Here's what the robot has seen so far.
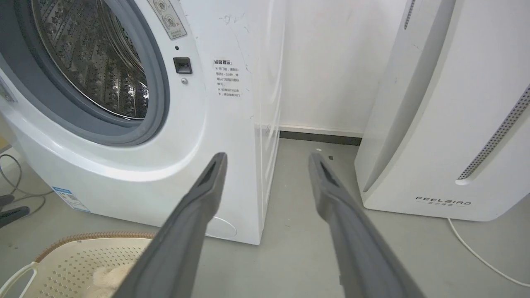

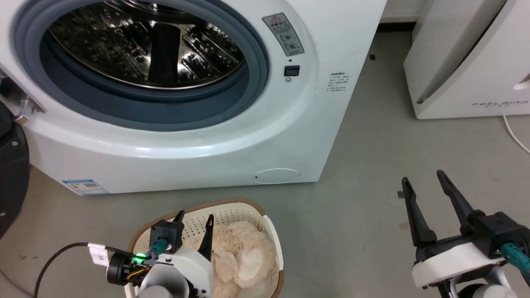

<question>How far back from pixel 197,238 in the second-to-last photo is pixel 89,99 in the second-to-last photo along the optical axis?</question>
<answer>39.4 centimetres</answer>
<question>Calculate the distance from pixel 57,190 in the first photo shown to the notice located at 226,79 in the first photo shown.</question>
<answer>66.2 centimetres</answer>
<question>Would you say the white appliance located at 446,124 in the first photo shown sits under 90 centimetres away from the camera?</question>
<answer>yep</answer>
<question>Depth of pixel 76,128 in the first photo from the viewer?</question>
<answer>40.2 centimetres</answer>
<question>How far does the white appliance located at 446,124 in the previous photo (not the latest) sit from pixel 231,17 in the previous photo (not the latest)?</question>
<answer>45.2 centimetres</answer>
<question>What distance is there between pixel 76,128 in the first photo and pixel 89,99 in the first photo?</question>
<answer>10.0 centimetres</answer>
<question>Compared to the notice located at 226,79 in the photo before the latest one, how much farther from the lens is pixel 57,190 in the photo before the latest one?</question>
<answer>30.3 centimetres</answer>
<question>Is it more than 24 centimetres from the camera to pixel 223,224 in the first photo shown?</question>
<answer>yep</answer>
